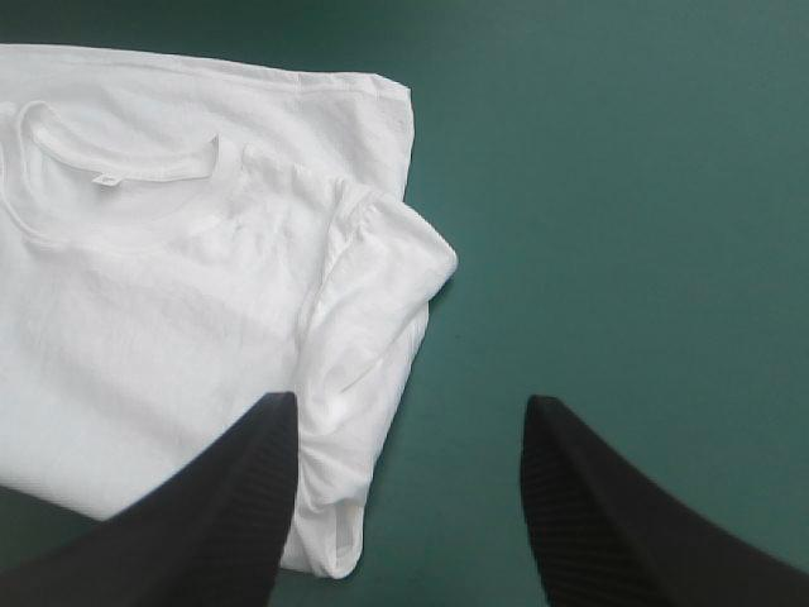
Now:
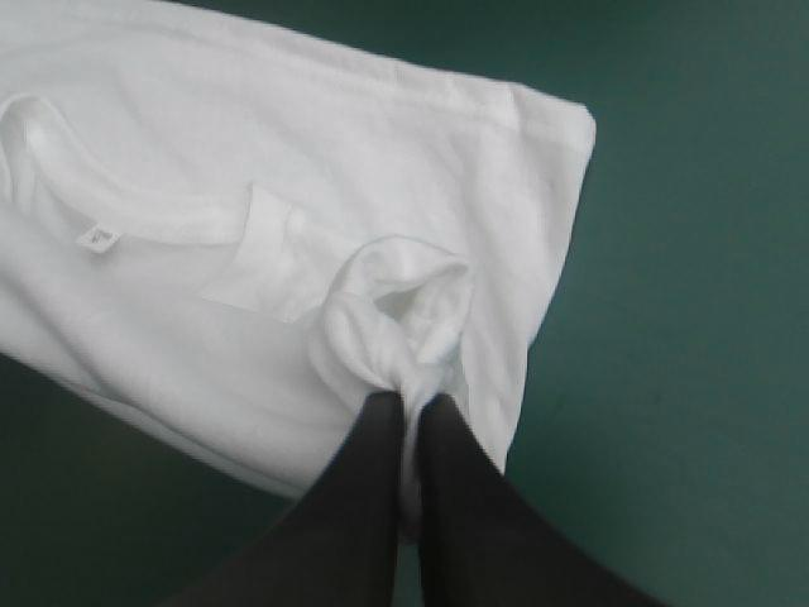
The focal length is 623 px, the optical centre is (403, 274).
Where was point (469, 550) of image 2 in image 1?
on the gripper
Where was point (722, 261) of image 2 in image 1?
[491, 269]
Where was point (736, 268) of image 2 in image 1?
[499, 272]
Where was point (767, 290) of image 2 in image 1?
[517, 283]
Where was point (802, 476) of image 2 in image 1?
[547, 383]
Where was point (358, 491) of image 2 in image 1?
on the gripper
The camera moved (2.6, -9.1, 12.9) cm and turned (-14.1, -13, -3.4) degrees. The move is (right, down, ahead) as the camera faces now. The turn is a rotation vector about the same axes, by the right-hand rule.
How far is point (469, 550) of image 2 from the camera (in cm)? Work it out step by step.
Same point in image 1: it moves with the camera, so can't triangulate
Depth by eye ~ 7.0 cm
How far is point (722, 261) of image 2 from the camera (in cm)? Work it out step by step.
Same point in image 1: (491, 269)
Lens distortion: small
Corrected for the turn = (491, 269) rotated by (14.1, 13, 3.4) degrees = (654, 117)
Parallax in y = 117 - 261 = -144 px
Pixels from centre = 117 - 274 = -157 px
Depth = (focal length * move down - pixels from centre * move ahead) / parallax = (623 * (-9.1) - (-157) * 12.9) / (-144) = (-5669.3 - (-2025.3)) / (-144) = -3644 / (-144) = 25.3 cm
